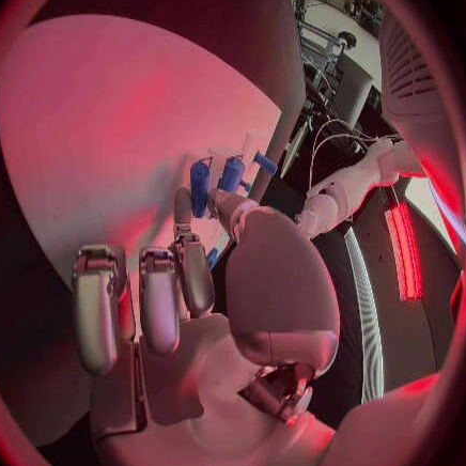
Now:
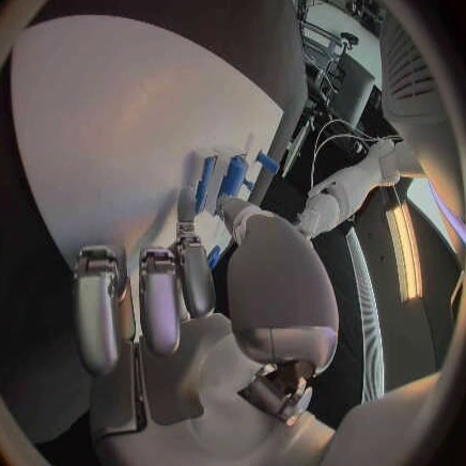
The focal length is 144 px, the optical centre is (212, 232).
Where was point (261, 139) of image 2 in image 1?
[258, 139]
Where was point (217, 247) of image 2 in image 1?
[215, 249]
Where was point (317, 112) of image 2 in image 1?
[316, 113]
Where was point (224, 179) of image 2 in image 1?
[220, 180]
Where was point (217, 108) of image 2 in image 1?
[214, 108]
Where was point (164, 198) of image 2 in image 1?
[159, 199]
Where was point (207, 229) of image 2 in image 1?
[204, 232]
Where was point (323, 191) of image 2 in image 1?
[321, 192]
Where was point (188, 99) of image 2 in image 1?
[184, 100]
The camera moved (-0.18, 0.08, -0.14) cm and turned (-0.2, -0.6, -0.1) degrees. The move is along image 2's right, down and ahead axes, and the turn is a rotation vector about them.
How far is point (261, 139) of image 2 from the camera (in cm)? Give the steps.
In image 1: (258, 139)
Lens distortion: too large to triangulate
Estimated depth ≈ 23.4 cm
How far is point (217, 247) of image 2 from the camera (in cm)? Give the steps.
In image 1: (215, 249)
Lens distortion: small
Corrected for the turn = (215, 249) rotated by (0.2, 0.6, 0.1) degrees = (216, 249)
Shift in y = 249 − 247 = 2 px, too small to triangulate
Estimated depth ≈ 35.7 cm
